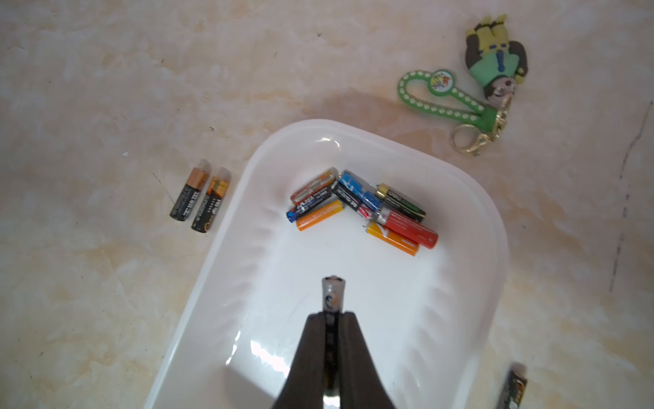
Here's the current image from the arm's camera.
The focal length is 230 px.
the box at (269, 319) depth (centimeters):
20.2
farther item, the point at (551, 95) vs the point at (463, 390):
point at (551, 95)
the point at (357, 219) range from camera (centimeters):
20.2
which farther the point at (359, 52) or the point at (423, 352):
point at (359, 52)
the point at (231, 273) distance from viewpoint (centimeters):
17.2
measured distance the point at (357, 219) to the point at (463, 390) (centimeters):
12.3
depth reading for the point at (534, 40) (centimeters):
20.4
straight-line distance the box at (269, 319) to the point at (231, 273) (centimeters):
5.9
